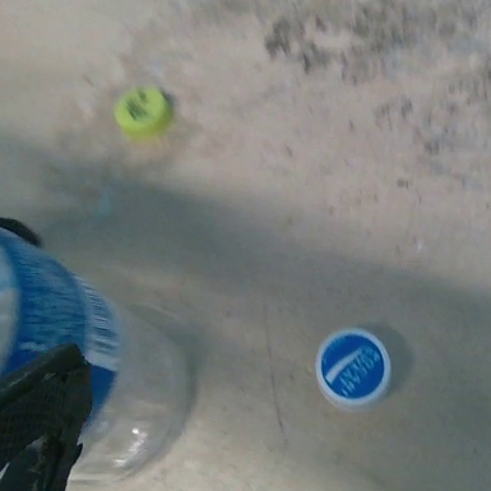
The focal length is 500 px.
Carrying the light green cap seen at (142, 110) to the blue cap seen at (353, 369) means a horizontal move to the right in the frame.
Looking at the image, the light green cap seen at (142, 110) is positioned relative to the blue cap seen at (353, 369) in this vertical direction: up.
